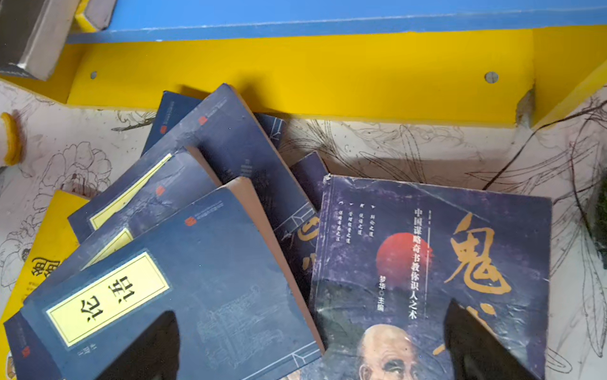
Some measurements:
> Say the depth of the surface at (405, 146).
273 mm
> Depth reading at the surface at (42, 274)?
348 mm
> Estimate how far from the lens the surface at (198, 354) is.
250 mm
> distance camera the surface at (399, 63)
274 mm
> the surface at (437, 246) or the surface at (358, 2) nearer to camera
the surface at (358, 2)
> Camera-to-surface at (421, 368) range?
219 mm
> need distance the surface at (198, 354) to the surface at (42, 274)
217 mm
